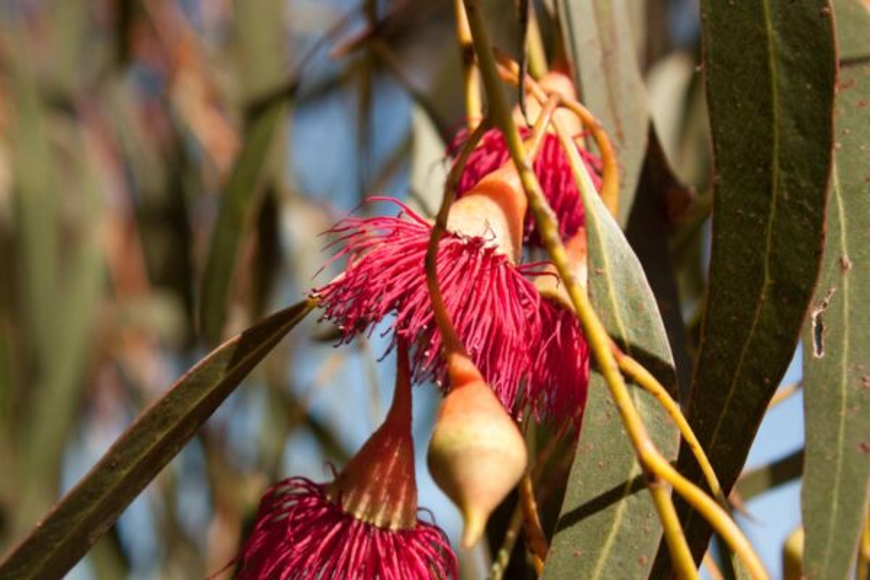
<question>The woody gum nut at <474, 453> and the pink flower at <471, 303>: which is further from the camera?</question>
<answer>the pink flower</answer>
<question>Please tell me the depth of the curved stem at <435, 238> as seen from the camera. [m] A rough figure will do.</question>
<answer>0.25 meters</answer>
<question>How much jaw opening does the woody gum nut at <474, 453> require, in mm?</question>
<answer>10 millimeters</answer>
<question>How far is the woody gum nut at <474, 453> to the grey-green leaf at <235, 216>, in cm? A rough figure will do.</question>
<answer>18 centimeters</answer>
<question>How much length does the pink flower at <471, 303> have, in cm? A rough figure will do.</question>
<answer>4 centimeters</answer>
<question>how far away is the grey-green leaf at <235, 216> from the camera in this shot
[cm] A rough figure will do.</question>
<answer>40 centimeters</answer>
